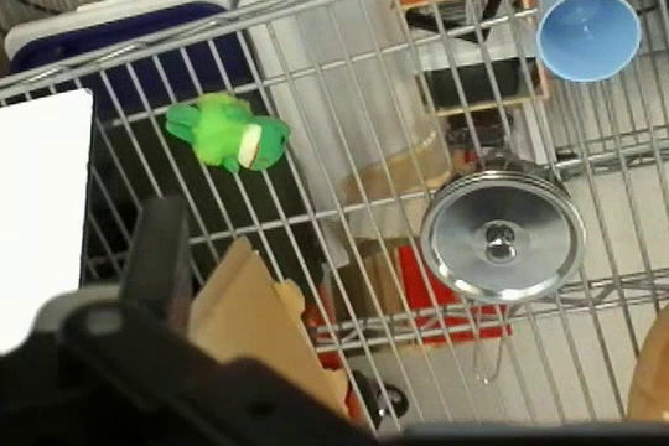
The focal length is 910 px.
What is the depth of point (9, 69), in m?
1.084
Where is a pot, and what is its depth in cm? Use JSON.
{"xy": [511, 164], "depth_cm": 56.7}
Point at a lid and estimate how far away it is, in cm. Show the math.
Pixel: (468, 243)
Edges: (420, 238), (583, 232)
Apparent size = sqrt((583 - 420)^2 + (238 - 232)^2) = 163 px
True size ≈ 10.1 cm
Depth = focal length * true size / apparent size = 910 * 10.1 / 163 = 56.4 cm
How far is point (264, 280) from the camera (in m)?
0.650
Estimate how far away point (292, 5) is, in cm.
56.6
